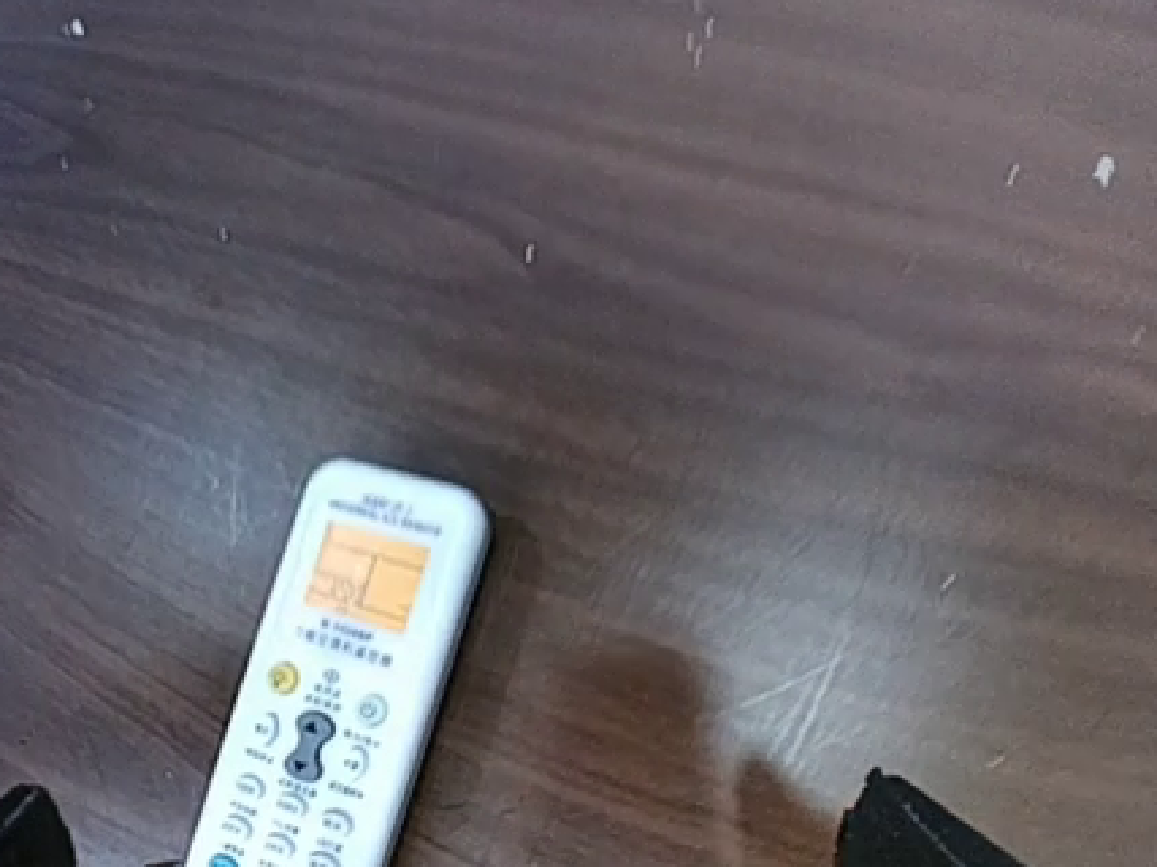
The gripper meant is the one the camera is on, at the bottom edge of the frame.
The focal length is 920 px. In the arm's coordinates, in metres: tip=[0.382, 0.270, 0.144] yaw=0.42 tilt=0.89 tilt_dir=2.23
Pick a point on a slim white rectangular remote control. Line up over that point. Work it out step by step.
Slim white rectangular remote control: pixel (302, 816)
Going straight down, the gripper lands at: (613, 800)
Gap right in the picture ≈ -0.073 m
Gap up in the picture ≈ -0.002 m
Picture right, in the arm's axes = (cos(yaw), sin(yaw)) = (cos(0.42), sin(0.42)) = (0.913, 0.408)
Picture up, in the arm's axes = (-sin(yaw), cos(yaw)) = (-0.408, 0.913)
Move = gap right × picture right + gap up × picture up = -0.073 × (0.913, 0.408) + (-0.002) × (-0.408, 0.913) = (-0.066, -0.032) m
Target = tip + move = (0.382, 0.270) + (-0.066, -0.032) = (0.316, 0.238) m
Distance to move = √((-0.066)² + (-0.032)²) = 0.073 m
Lined up before moving (within 0.02 m)? 0.073 ≥ 0.02, so no
